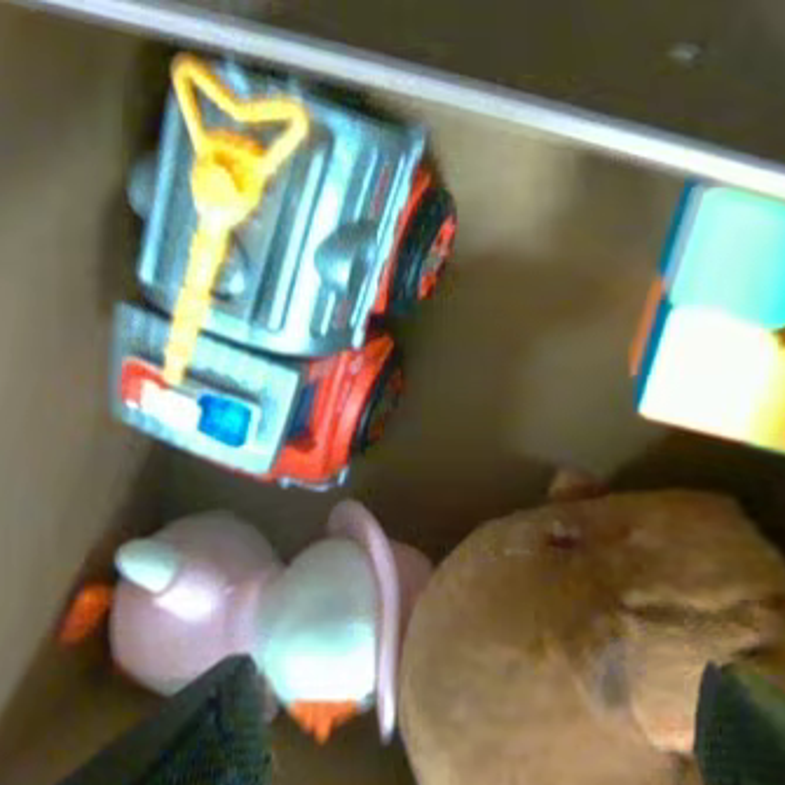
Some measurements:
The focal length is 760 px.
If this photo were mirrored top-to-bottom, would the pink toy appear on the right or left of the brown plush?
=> left
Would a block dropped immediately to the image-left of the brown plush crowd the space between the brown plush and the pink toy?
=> yes
